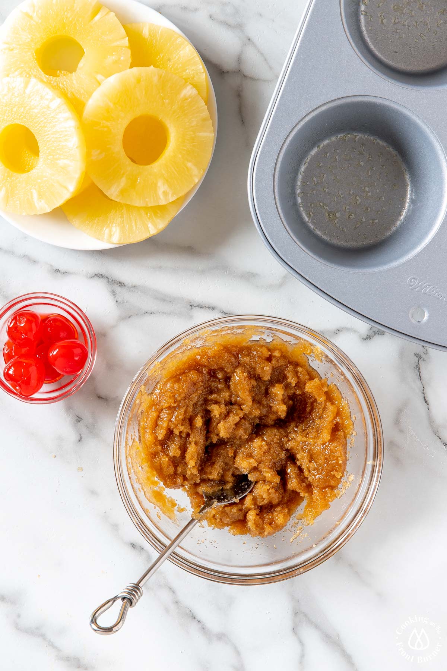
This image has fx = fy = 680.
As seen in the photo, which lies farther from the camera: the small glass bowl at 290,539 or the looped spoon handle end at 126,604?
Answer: The small glass bowl
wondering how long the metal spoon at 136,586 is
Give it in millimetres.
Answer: 123 millimetres
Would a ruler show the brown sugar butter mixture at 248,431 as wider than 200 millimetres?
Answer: No
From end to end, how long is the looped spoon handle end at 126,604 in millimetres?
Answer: 34 millimetres
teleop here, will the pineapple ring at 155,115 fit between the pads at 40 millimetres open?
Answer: No
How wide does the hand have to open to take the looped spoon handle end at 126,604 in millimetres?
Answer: 14 millimetres
